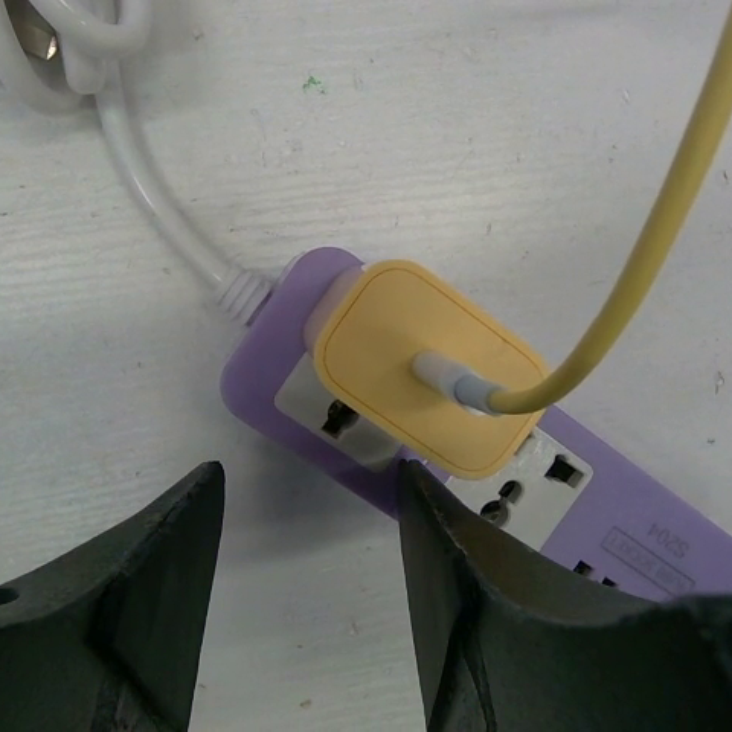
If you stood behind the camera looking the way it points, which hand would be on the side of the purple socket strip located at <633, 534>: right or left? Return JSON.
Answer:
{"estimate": "right"}
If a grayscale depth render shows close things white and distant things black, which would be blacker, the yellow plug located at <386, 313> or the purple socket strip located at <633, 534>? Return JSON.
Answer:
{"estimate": "the purple socket strip"}
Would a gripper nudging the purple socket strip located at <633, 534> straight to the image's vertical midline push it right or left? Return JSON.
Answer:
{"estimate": "left"}
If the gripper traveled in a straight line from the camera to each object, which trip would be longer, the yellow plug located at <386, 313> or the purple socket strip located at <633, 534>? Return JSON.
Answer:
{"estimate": "the purple socket strip"}
